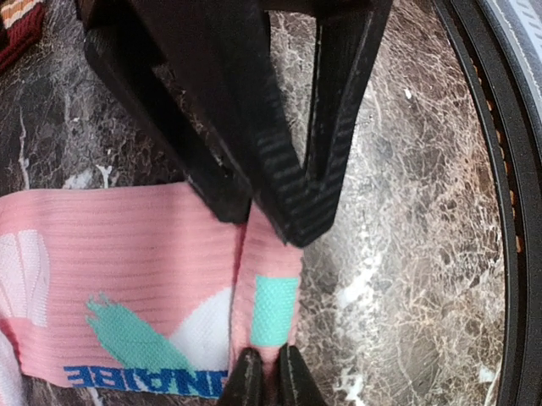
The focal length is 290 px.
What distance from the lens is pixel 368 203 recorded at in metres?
0.110

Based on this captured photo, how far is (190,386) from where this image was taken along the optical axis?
9.4 centimetres

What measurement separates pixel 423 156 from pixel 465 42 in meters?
0.093

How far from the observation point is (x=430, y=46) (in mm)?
121

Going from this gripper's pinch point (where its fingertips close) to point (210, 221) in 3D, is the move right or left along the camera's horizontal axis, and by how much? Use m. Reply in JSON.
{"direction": "left", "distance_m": 0.021}

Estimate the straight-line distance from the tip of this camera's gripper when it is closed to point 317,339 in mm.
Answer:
21

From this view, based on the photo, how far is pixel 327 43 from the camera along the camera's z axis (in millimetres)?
68

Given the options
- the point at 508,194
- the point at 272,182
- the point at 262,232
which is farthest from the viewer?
the point at 508,194

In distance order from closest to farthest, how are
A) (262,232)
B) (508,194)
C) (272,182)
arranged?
(272,182), (262,232), (508,194)

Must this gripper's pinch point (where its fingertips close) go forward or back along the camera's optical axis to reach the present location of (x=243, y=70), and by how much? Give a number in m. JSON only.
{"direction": "back", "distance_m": 0.050}

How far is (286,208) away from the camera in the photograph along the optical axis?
0.215 ft

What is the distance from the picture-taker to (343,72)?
6.6cm

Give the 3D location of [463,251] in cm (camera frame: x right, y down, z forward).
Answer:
(8.8, 2.1, 10.7)

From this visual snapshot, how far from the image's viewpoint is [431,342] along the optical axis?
0.334 feet

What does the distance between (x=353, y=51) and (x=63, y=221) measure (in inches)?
4.62

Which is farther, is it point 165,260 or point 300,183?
point 165,260

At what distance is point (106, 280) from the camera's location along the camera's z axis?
9.6 centimetres

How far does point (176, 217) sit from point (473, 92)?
15.7 centimetres

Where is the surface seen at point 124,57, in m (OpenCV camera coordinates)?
(-0.039, -0.041, 0.068)

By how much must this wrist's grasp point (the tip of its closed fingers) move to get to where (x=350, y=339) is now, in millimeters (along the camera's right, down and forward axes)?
(31, -1, 10)

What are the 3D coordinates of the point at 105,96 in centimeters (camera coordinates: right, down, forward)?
(-7.5, -5.0, 11.6)

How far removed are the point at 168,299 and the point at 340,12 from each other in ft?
0.342

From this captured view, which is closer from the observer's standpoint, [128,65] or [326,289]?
[128,65]

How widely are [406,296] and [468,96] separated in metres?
0.106

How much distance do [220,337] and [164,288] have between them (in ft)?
0.087

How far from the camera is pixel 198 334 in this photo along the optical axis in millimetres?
96
